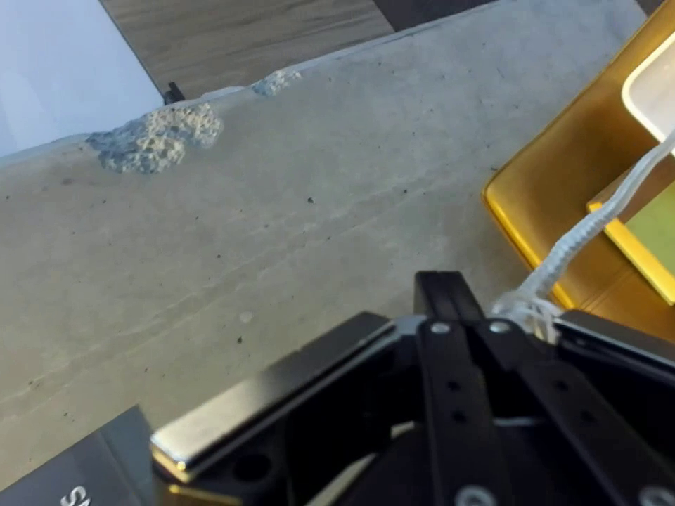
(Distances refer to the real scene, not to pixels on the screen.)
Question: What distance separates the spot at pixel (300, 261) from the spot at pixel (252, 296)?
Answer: They're about 7.7 cm apart.

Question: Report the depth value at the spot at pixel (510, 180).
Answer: 59.5 cm.

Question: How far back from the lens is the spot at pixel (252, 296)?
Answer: Looks like 60.0 cm.

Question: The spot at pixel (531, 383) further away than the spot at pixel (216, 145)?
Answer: no

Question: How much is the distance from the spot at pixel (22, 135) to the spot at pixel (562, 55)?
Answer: Somewhere around 117.2 cm.

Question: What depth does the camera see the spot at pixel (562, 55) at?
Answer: 99.3 cm.

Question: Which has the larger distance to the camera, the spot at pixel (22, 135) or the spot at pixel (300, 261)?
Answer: The spot at pixel (22, 135), by depth.

